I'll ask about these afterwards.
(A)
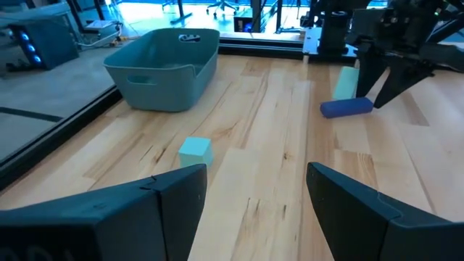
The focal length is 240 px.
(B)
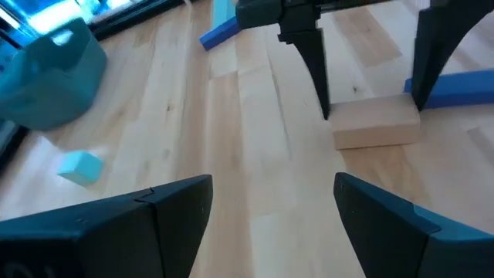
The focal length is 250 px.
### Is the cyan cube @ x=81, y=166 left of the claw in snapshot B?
Yes.

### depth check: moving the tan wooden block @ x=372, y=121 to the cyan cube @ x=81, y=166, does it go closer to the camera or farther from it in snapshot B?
farther

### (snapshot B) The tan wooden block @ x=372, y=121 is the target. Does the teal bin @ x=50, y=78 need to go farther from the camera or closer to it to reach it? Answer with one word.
closer

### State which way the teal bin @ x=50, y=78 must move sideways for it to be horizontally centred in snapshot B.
right

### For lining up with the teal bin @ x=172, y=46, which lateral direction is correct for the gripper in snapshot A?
left

